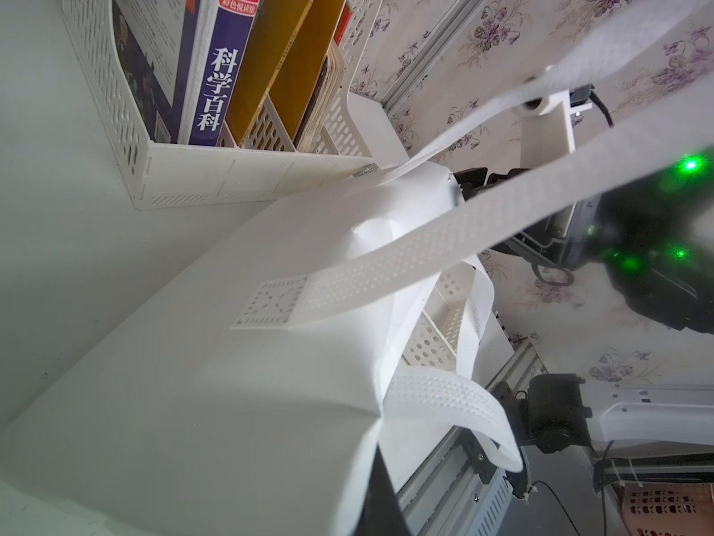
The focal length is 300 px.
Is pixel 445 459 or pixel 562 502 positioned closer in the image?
pixel 445 459

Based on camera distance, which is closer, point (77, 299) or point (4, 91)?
point (77, 299)

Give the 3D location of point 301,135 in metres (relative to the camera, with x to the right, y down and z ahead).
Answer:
(-0.066, -0.148, 0.356)

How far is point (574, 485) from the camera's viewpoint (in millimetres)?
612

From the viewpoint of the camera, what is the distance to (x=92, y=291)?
0.255 m

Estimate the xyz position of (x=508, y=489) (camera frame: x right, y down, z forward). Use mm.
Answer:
(239, 327, 481)

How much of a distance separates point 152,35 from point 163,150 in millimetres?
94

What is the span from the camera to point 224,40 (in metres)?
0.215

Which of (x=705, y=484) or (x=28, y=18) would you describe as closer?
(x=28, y=18)

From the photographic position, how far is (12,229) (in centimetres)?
23.9

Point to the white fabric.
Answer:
(207,394)

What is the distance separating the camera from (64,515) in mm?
196

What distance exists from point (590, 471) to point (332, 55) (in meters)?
0.909

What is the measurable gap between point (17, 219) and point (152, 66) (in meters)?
0.169

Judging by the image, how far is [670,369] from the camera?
2.101 ft

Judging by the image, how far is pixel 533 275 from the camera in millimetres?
758

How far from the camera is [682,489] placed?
632mm

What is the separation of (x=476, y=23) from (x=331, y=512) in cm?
97.4
